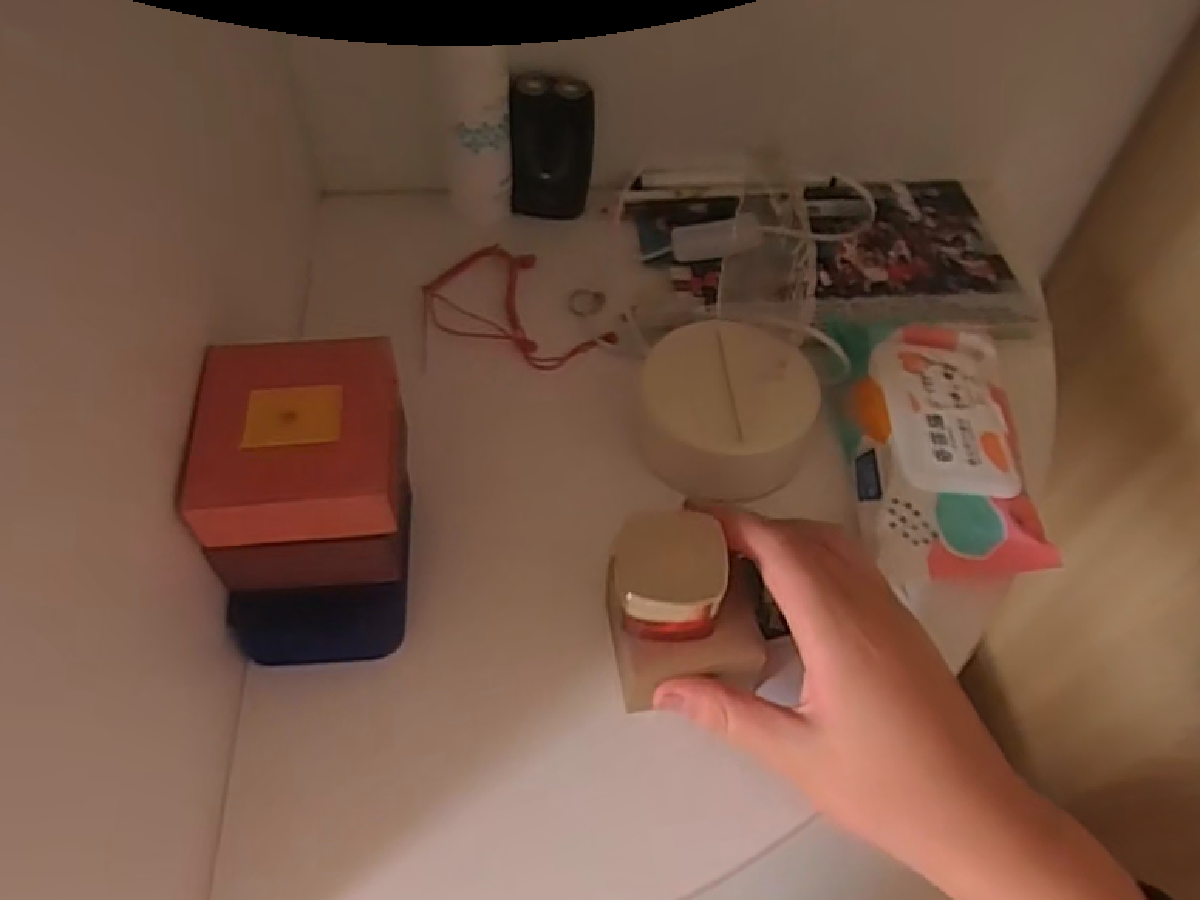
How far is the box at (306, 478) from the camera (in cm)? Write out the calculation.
Endpoints: (291, 340), (291, 588)
True size ≈ 10.5 cm
Apparent size = 588 - 340 = 248 px
Focal length ≈ 880 px
Distance = focal length * true size / apparent size = 880 * 10.5 / 248 = 37.3 cm
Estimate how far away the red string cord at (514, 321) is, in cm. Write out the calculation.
Endpoints: (422, 328), (613, 342)
True size ≈ 11.8 cm
Apparent size = sqrt((613 - 422)^2 + (342 - 328)^2) = 192 px
Distance = focal length * true size / apparent size = 880 * 11.8 / 192 = 54.1 cm
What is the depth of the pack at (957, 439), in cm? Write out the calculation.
Endpoints: (912, 325), (972, 580)
True size ≈ 14.0 cm
Apparent size = sqrt((972 - 912)^2 + (580 - 325)^2) = 262 px
Distance = focal length * true size / apparent size = 880 * 14.0 / 262 = 47.0 cm
